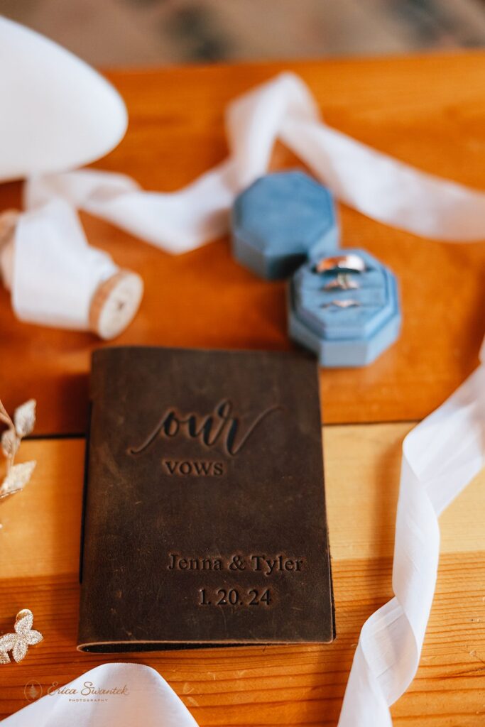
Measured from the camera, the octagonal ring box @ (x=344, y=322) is 0.515 m away.
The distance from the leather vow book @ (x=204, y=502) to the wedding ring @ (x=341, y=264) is 0.129 m.
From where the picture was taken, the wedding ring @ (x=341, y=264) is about 0.526 m away.
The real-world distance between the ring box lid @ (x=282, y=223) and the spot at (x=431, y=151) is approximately 0.109 m.
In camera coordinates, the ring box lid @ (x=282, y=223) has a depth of 0.548 m.
